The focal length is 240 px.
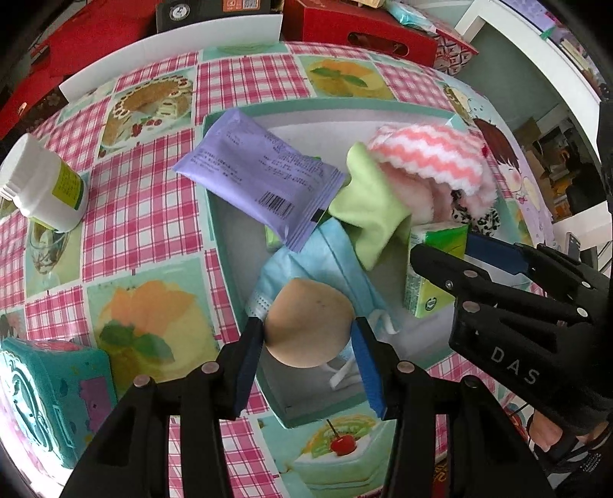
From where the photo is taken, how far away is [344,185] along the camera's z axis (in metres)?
0.141

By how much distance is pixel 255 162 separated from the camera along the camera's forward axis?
13.2 cm

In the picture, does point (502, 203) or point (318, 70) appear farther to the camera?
point (318, 70)

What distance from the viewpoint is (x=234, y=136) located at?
12.9 cm

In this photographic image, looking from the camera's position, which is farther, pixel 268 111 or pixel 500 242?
pixel 268 111

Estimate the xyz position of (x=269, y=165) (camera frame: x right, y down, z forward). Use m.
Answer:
(-0.022, -0.061, 0.135)

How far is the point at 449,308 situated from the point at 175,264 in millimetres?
227

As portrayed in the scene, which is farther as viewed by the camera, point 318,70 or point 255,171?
point 318,70

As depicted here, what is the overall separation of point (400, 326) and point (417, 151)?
0.129 meters

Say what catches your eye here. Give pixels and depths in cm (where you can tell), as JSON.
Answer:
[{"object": "purple packet", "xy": [261, 176], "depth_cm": 13.0}, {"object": "checked tablecloth", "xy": [149, 207], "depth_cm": 15.4}, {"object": "white bottle", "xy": [42, 188]}, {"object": "pale blue face mask", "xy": [322, 261], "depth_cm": 12.9}, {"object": "teal box", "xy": [50, 395]}]

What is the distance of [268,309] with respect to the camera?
5.12 inches

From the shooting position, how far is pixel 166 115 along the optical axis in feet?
0.562

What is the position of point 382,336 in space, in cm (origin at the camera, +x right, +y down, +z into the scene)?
(5.7, 5.4, 16.2)

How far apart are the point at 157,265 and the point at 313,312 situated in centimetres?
11.9

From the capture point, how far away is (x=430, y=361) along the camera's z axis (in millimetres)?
143

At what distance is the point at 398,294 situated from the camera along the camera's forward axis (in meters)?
0.171

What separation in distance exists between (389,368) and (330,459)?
0.431ft

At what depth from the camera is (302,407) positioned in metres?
0.138
